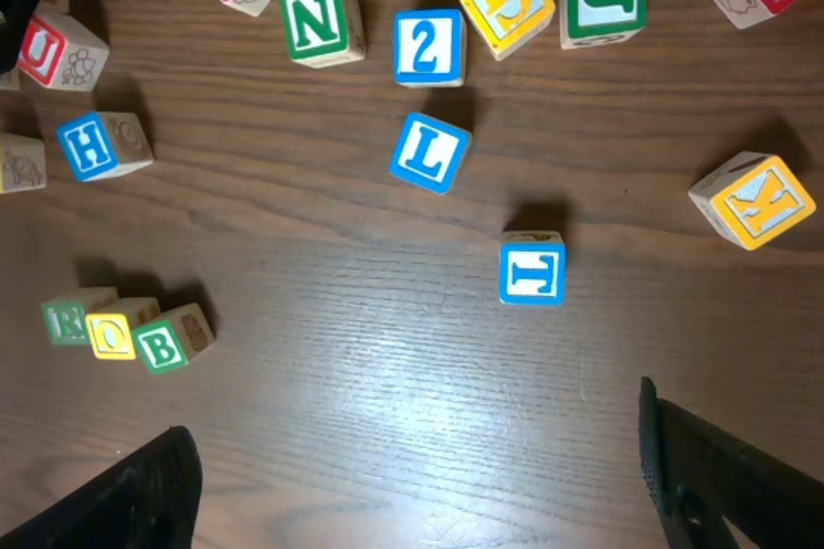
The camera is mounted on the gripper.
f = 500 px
Horizontally, the blue block at (432, 145) is offset from the gripper to the right.
You point straight at the cube at (751, 199) after moving 0.147 m to the right and 0.013 m up.
For a straight-on approach to the yellow block at (510, 32), shift the end effector 0.045 m to the right and 0.077 m up.
